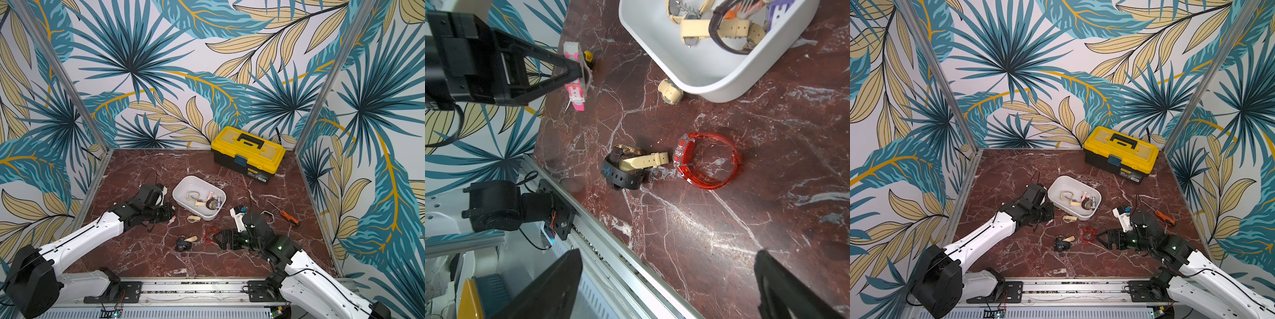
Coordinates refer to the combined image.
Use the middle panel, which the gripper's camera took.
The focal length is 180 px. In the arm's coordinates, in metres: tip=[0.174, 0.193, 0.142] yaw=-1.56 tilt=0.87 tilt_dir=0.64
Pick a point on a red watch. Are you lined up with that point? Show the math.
Red watch: at (706, 160)
Spot straight below the gripper: (733, 226)
Gap right in the image ≈ -0.028 m
Gap up in the image ≈ 0.074 m
Image right, in the arm's axes = (cos(yaw), sin(yaw)) = (cos(-1.56), sin(-1.56)) = (0.011, -1.000)
Image up, in the arm's axes = (-sin(yaw), cos(yaw)) = (1.000, 0.011)
Move = gap right × image right + gap up × image up = -0.028 × (0.011, -1.000) + 0.074 × (1.000, 0.011) = (0.074, 0.029) m
Goal = tip + move = (0.174, 0.193) + (0.074, 0.029) = (0.248, 0.222) m
Distance to move = √(0.074² + 0.029²) = 0.079 m
Lined up (within 0.02 m)? 0.079 ≥ 0.02, so no
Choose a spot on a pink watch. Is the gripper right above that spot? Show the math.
Pink watch: at (576, 91)
Spot straight below the gripper: (733, 226)
Gap right in the image ≈ -0.149 m
Gap up in the image ≈ 0.150 m
Image right, in the arm's axes = (cos(yaw), sin(yaw)) = (cos(-1.56), sin(-1.56)) = (0.011, -1.000)
Image up, in the arm's axes = (-sin(yaw), cos(yaw)) = (1.000, 0.011)
Move = gap right × image right + gap up × image up = -0.149 × (0.011, -1.000) + 0.150 × (1.000, 0.011) = (0.148, 0.151) m
Goal = tip + move = (0.174, 0.193) + (0.148, 0.151) = (0.322, 0.344) m
Distance to move = √(0.148² + 0.151²) = 0.211 m
Lined up (within 0.02 m)? 0.211 ≥ 0.02, so no
